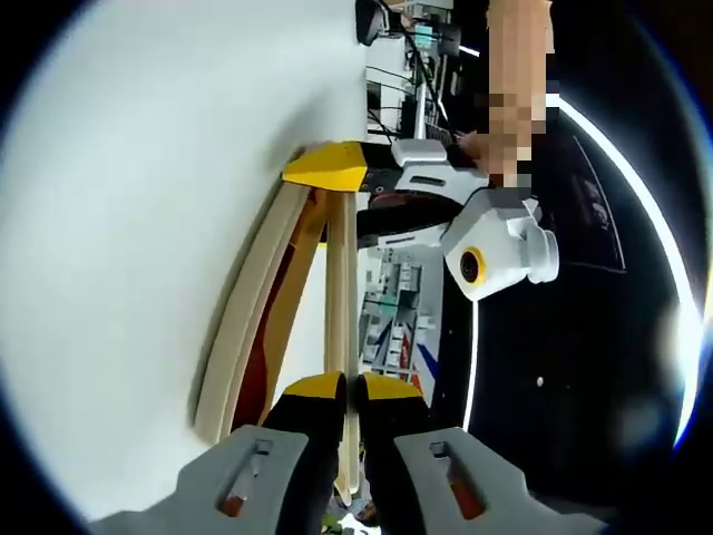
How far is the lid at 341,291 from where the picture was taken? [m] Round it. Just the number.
0.13
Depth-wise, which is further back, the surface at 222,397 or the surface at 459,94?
surface at 459,94
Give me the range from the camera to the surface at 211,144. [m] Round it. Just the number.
0.08
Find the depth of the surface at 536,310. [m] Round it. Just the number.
2.25
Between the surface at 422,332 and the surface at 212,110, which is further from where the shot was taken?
surface at 422,332
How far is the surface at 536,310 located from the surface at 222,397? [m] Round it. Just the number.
3.23
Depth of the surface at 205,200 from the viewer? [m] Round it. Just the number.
0.09
